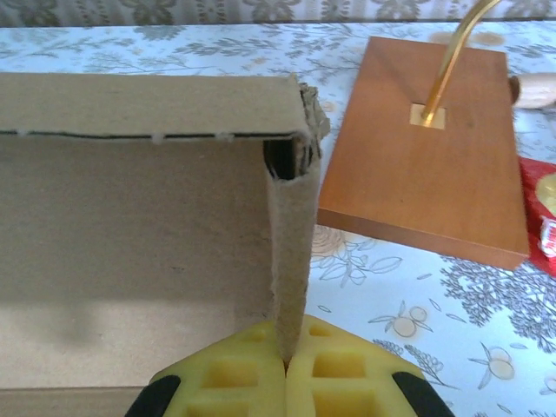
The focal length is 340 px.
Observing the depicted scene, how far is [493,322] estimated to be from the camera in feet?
0.585

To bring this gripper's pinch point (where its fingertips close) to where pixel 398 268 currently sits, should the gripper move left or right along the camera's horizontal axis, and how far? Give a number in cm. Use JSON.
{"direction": "right", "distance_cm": 6.8}

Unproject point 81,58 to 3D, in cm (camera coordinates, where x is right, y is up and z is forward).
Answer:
(-20.9, 15.7, 35.1)

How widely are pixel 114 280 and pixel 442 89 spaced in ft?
0.754

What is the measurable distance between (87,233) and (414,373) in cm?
9.1

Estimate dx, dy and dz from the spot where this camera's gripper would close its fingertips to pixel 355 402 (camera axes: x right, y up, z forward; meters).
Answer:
(0.012, 0.002, -0.035)

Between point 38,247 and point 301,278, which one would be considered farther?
point 38,247

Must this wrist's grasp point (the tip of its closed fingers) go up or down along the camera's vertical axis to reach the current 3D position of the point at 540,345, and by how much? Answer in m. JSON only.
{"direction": "down", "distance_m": 0.034}

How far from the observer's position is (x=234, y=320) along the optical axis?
0.120m

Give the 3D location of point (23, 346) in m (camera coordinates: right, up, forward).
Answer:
(-0.096, -0.051, 0.125)

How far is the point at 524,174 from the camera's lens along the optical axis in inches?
8.64

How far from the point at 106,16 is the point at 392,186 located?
39.7 centimetres

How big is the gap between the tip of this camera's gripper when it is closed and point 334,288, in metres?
0.105

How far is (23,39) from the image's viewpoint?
37.9 centimetres

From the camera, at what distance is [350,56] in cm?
33.4

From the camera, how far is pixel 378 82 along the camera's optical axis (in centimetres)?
27.7

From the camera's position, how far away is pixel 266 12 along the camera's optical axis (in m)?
0.387

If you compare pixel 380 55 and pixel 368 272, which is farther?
pixel 380 55

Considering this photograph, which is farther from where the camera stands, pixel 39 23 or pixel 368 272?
pixel 39 23

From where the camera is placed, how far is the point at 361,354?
0.070m

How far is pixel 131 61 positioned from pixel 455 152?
1.035ft

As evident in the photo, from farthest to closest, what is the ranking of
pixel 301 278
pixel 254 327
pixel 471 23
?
pixel 471 23 → pixel 254 327 → pixel 301 278

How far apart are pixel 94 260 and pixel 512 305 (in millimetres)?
204

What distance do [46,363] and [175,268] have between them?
7.7 cm

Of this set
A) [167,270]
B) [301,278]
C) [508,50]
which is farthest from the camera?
[508,50]

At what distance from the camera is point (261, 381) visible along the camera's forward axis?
0.062 meters

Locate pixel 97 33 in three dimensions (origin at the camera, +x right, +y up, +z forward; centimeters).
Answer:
(-20.8, 19.9, 38.2)
